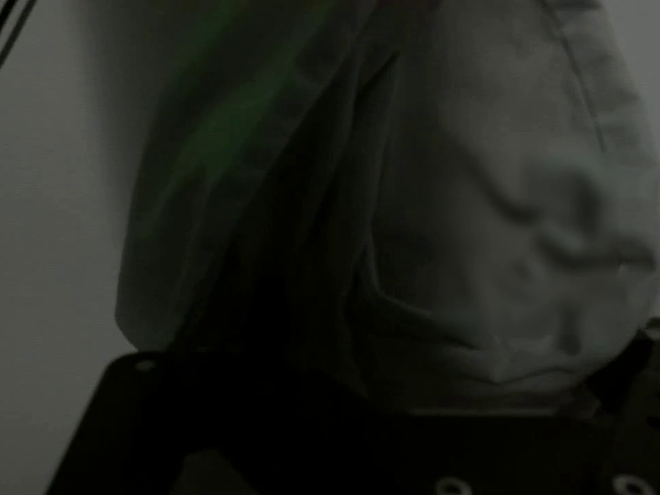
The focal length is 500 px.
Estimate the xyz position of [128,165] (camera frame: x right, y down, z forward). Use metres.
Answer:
(-0.102, -0.041, 0.253)

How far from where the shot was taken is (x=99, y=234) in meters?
0.274

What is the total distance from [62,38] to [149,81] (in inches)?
2.01

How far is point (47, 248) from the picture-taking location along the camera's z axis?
0.950 feet

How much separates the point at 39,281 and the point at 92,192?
3.05 inches

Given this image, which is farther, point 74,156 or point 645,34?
point 74,156

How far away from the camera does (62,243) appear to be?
28.4 centimetres

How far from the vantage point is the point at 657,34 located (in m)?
0.172

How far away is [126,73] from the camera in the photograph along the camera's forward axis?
0.775 ft

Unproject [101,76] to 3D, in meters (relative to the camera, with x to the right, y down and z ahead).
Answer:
(-0.110, -0.082, 0.241)

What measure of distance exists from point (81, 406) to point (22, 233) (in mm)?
120

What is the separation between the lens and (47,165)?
0.269m

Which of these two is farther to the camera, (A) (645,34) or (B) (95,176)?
(B) (95,176)

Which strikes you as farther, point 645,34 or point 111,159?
point 111,159

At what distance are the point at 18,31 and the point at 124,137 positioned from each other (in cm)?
7.4

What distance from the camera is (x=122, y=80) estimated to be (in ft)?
0.781

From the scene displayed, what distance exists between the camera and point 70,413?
33.3 centimetres

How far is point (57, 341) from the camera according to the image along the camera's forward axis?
0.313m

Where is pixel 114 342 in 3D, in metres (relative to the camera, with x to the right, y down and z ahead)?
(-0.128, 0.057, 0.298)

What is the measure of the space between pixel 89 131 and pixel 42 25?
5.3 centimetres

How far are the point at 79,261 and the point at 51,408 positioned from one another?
0.403 ft
